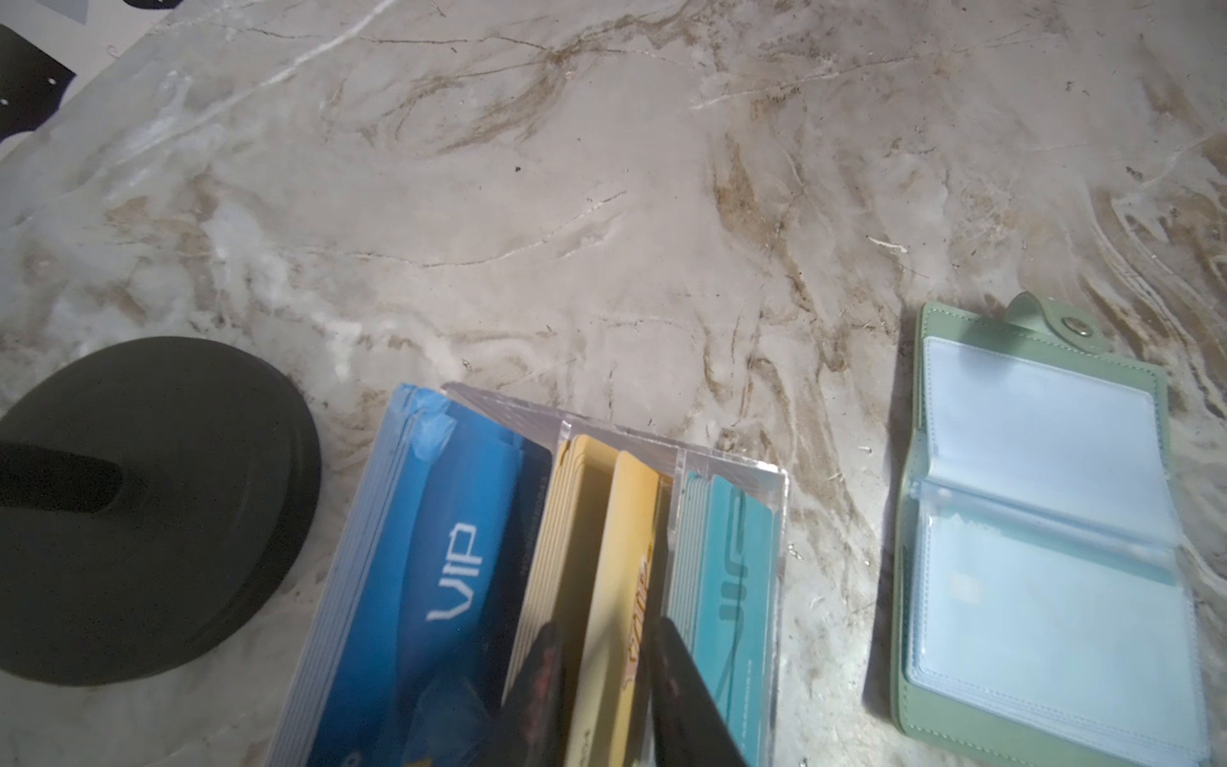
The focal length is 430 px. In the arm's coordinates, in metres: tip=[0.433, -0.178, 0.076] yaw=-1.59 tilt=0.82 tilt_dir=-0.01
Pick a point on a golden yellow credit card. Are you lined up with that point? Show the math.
Golden yellow credit card: at (617, 564)
Spot straight below the gripper: (601, 651)
Offset right in the picture ≈ 0.004 m
Offset up in the picture ≈ 0.017 m
Picture right, in the arm's axes = (cos(yaw), sin(yaw)) = (cos(-1.59), sin(-1.59)) = (-0.019, -1.000)
Picture up, in the arm's axes = (-sin(yaw), cos(yaw)) = (1.000, -0.019)
Move = offset right × picture right + offset up × picture up = 0.004 × (-0.019, -1.000) + 0.017 × (1.000, -0.019) = (0.017, -0.004) m
Target = tip + move = (0.433, -0.178) + (0.017, -0.004) = (0.450, -0.182) m
Length of the move = √(0.017² + (-0.004)²) = 0.017 m
Lined up (within 0.02 m)? 0.017 < 0.02, so yes
